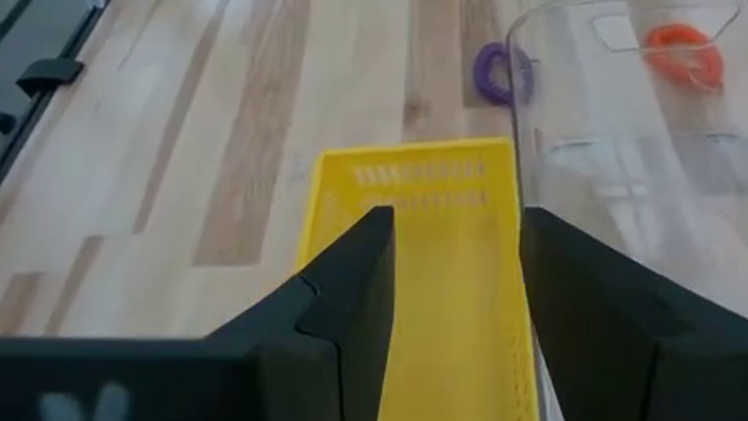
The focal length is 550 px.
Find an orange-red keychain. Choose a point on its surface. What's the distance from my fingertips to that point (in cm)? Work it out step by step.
Where the fingertips would meet: at (459, 226), depth ≈ 10.9 cm
Orange-red keychain: at (703, 72), depth ≈ 37.2 cm
Ahead = object depth - fingertip depth = 37.2 - 10.9 = 26.3 cm
Right of the fingertips ≈ 19.3 cm
Down from the fingertips ≈ -6.0 cm
Distance = √(ahead² + right² + down²) = √(26.3² + 19.3² + (-6.0)²) = 33.2 cm
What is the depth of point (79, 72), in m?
0.49
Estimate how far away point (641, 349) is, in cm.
6.1
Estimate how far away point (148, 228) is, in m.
0.37
